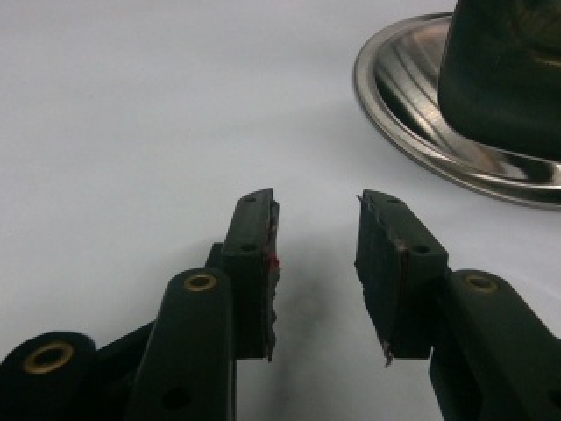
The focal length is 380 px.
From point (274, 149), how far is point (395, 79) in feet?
0.240

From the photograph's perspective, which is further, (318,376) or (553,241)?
(553,241)

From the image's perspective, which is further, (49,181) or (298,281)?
(49,181)

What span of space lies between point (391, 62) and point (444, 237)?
10.2cm

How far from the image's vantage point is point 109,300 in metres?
0.119

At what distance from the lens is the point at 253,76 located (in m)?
0.192

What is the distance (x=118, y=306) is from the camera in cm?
11.8

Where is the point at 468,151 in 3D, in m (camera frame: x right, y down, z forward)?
(0.077, -0.024, 0.154)

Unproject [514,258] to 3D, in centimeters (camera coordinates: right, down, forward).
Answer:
(8.1, 1.7, 13.0)

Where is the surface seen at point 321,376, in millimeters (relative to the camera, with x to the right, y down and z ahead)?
(12, 47, 106)

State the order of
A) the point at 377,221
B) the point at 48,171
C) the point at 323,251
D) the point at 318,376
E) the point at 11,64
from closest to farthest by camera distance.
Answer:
the point at 377,221 < the point at 318,376 < the point at 323,251 < the point at 48,171 < the point at 11,64

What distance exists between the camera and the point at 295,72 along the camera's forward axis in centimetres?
19.3

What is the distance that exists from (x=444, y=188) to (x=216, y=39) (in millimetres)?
147

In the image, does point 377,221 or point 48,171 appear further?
point 48,171

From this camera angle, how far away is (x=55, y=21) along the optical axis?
222 millimetres

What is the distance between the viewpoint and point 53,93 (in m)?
0.181

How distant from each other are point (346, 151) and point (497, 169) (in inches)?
2.34

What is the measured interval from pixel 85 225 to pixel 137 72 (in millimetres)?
94

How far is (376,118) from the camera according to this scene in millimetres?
168

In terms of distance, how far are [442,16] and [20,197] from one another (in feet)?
0.759

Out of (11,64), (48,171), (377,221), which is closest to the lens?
(377,221)

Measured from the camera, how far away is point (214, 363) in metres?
0.050

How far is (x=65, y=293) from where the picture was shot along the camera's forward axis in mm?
120
